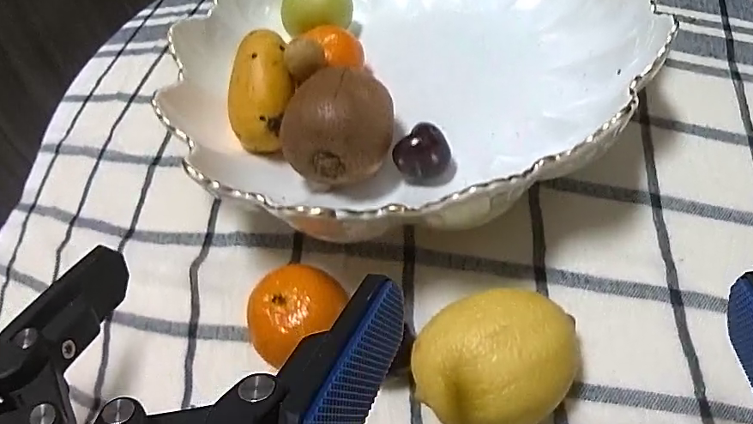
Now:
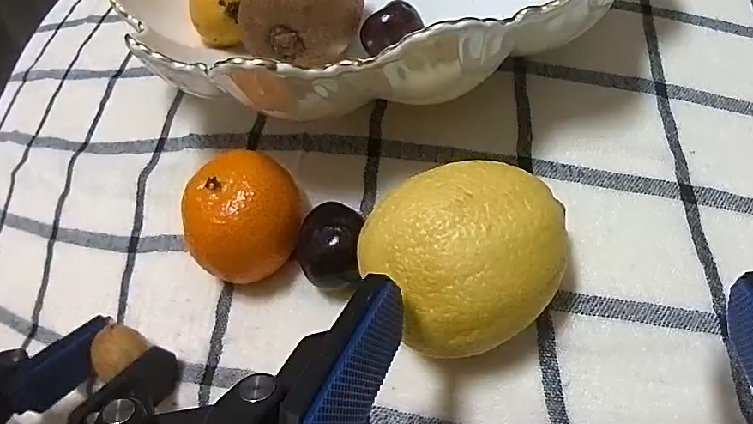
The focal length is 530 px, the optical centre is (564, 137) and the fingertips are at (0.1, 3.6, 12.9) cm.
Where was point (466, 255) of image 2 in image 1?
[502, 372]
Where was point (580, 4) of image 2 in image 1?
[590, 152]
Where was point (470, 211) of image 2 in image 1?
[504, 339]
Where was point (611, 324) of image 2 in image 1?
[612, 407]
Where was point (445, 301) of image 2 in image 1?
[487, 406]
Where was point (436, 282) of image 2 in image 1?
[480, 392]
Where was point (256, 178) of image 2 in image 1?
[314, 292]
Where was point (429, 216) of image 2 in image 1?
[473, 343]
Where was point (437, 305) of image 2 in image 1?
[481, 409]
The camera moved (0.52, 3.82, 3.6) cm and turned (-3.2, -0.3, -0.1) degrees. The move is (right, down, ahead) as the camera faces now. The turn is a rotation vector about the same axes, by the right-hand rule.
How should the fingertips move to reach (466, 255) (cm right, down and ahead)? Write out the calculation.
Same point in image 1: (502, 372)
Lens distortion: too large to triangulate
Depth by eye: about 12.7 cm
Right of the camera = (x - centre x) * depth / focal length = (466 - 564) * 12.7 / 530 = -2.3 cm
Down from the camera = (y - centre y) * depth / focal length = (255 - 137) * 12.7 / 530 = 2.8 cm
Offset = (right, down, depth) - fingertips = (-2.3, 2.8, 12.7) - (0.1, 3.6, 12.9) = (-2.4, -0.8, -0.2) cm
Between the fingers? maybe
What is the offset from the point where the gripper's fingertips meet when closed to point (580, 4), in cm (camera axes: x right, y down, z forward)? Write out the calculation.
Same point in image 1: (590, 152)
Lens distortion: small
With the camera's turn undone = (590, 152) rotated by (3.2, 0.3, 0.1) degrees = (593, 122)
Disparity in y = 122 - 4 = 118 px
Pixels from centre = 122 - 137 = -15 px
Depth = (focal length * move down - pixels from centre * move ahead) / disparity = (530 * 3.82 - (-15) * 3.6) / 118 = (2024.6 - (-54)) / 118 = 2078.6 / 118 = 17.6 cm
Right of the camera = (x - centre x) * depth / focal length = (580 - 564) * 17.6 / 530 = 0.5 cm
Down from the camera = (y - centre y) * depth / focal length = (4 - 137) * 17.6 / 530 = -4.4 cm
Offset = (right, down, depth) - fingertips = (0.5, -4.4, 17.6) - (0.1, 3.6, 12.9) = (0.4, -8.0, 4.7) cm
Between the fingers? no
